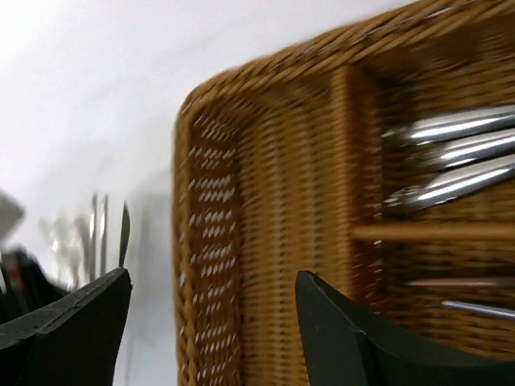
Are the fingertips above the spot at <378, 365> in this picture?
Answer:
Yes.
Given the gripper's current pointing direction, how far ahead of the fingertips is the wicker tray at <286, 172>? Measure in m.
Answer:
Estimated 0.128 m.
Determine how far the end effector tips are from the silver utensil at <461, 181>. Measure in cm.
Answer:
approx 15.0 cm
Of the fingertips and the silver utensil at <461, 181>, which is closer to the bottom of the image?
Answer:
The fingertips are nearer the bottom of the image than the silver utensil at <461, 181>.
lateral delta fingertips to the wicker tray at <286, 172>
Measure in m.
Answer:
Close to 0.048 m to the right.
